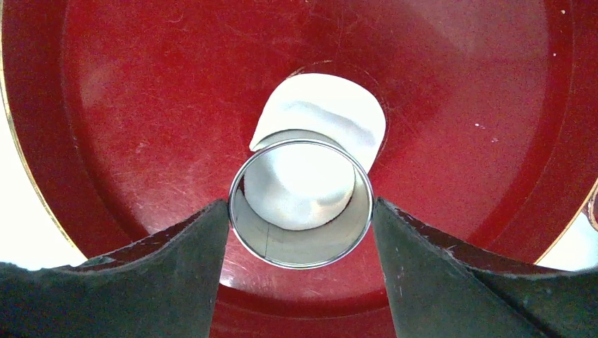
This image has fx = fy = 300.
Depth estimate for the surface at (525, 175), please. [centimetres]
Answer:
roughly 18.6 centimetres
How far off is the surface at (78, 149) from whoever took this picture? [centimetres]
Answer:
roughly 16.6 centimetres
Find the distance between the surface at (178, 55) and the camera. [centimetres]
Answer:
roughly 15.5 centimetres
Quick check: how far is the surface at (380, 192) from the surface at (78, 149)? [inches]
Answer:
roughly 6.9 inches
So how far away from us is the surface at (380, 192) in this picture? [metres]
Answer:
roughly 0.188 metres
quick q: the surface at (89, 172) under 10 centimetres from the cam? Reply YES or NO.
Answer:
NO
